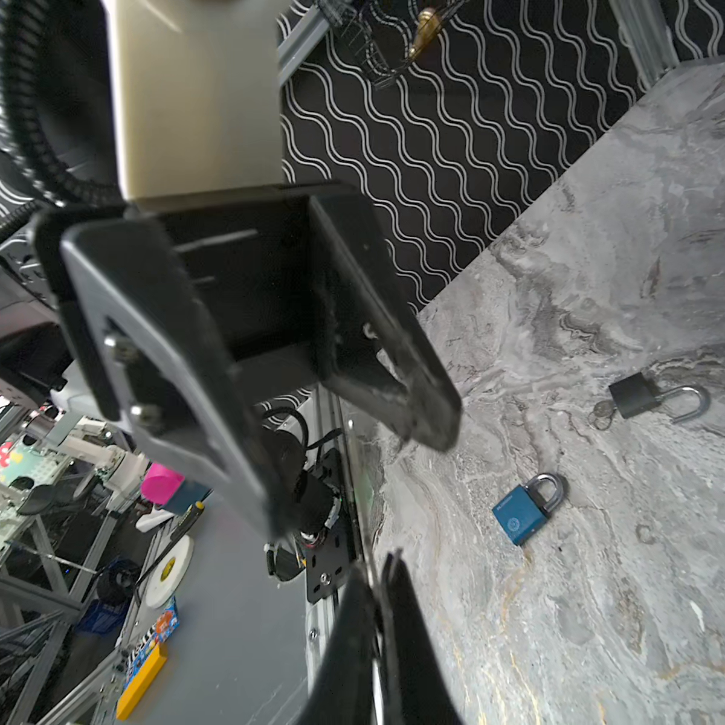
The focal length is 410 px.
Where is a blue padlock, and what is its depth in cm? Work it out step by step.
Pixel: (524, 509)
Opposite edges: (503, 530), (559, 474)
Apparent size = sqrt((559 - 503)^2 + (530 - 474)^2) = 79 px
Physical size ≈ 6.5 cm
Depth = focal length * physical size / apparent size = 410 * 6.5 / 79 = 33.7 cm
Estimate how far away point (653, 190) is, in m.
0.480
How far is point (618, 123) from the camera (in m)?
0.615
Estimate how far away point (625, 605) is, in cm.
27.2
